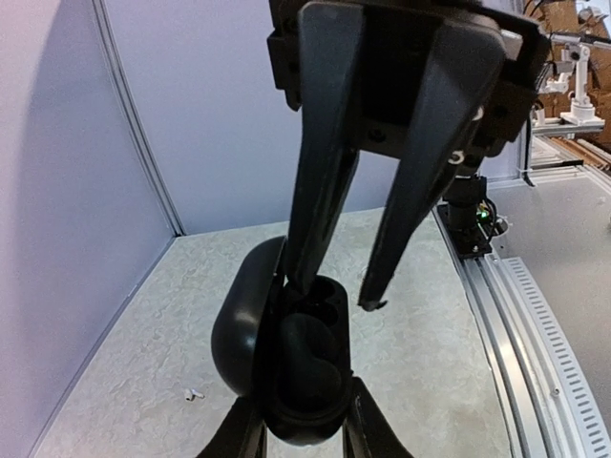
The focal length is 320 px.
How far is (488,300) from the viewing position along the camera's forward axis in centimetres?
45.1

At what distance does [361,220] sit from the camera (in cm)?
75.6

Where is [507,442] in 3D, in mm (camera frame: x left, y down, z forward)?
(-231, 245, 259)

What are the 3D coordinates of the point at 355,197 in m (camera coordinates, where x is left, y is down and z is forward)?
(-0.139, -0.074, 0.850)

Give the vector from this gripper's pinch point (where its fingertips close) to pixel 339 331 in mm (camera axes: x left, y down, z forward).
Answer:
(-11, -19, 5)

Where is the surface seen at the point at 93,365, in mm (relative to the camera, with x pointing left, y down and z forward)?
(414, 278, 509)

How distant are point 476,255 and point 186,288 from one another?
0.60m

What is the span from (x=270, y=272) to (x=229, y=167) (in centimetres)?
80.1

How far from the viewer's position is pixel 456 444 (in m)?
0.28

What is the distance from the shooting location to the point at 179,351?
0.51 m

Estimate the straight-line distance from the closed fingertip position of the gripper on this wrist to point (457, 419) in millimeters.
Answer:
335

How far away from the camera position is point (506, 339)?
37.9 centimetres

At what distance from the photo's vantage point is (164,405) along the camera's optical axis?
0.42 m

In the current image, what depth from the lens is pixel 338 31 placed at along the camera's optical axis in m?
0.08

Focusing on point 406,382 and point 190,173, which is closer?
point 406,382

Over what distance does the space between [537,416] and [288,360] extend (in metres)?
0.39

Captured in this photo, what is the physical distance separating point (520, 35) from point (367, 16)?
0.05m

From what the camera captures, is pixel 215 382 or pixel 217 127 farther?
pixel 217 127

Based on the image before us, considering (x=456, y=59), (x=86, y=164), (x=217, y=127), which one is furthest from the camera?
(x=217, y=127)

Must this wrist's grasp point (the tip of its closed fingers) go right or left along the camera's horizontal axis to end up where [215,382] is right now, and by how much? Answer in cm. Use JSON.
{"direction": "left", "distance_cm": 13.4}

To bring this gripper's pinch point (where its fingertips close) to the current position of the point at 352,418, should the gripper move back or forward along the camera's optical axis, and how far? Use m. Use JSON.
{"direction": "back", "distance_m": 0.019}

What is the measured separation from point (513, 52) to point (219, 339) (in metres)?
0.12

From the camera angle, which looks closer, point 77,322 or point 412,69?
point 412,69

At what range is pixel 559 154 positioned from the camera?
2.651 ft

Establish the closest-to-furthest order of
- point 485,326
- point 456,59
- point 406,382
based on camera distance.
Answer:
point 456,59
point 406,382
point 485,326

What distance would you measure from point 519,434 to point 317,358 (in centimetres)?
36.7

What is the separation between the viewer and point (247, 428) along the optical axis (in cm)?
6.6
